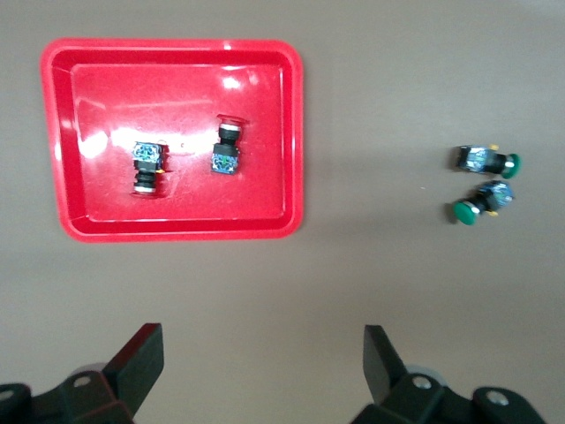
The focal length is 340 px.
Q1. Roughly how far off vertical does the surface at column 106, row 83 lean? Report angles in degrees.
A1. Approx. 89 deg

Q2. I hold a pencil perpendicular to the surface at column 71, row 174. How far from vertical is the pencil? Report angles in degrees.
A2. Approx. 66 deg

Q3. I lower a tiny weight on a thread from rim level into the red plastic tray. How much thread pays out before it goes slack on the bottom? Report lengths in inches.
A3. Approx. 1.1 inches

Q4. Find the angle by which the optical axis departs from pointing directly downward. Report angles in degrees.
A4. Approx. 10 deg

